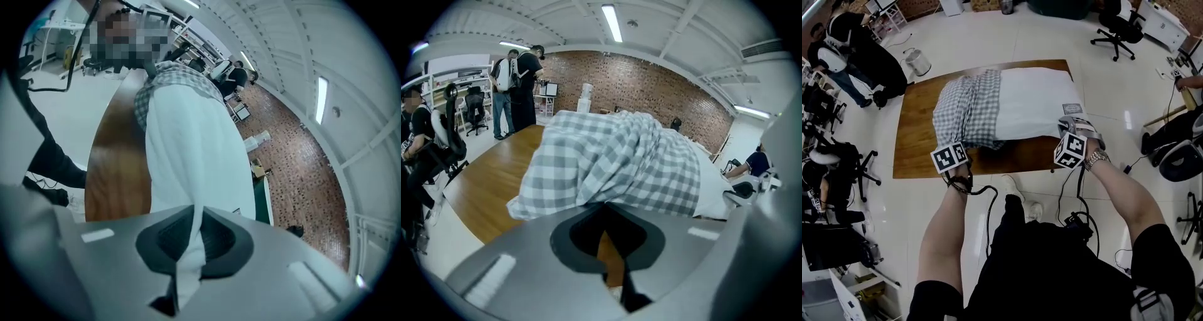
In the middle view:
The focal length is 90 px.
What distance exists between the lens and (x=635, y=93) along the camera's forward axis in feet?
7.853

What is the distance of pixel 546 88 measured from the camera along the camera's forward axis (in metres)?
2.398

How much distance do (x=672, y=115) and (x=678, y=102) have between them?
445 mm

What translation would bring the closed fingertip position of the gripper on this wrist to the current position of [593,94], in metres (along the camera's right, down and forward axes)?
(-0.307, -1.989, 2.538)

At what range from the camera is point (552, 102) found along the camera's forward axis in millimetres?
2882

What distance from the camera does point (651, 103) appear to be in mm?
2421

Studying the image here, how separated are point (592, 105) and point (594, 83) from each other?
0.689 m

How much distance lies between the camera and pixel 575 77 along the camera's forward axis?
8.037ft

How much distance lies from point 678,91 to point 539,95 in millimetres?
4455

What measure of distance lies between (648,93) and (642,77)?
1.686 feet

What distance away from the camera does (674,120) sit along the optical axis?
171.1cm

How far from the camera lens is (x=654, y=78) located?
2064 mm

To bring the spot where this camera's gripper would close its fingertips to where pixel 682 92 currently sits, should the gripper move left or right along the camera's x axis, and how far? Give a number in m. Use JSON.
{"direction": "right", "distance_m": 2.380}

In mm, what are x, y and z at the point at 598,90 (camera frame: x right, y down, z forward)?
(-140, -2032, 2557)

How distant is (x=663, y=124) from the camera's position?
8.640 ft

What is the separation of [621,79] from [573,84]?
5.114ft

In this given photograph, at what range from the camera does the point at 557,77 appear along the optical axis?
2.492 meters

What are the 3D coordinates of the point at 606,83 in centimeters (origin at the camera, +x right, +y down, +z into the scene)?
(10.5, -218.4, 241.5)

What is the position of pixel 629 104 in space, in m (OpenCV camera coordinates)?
(0.782, -1.580, 2.587)

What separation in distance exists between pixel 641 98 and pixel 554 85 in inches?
109.91

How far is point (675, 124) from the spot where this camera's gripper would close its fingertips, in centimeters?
234.4
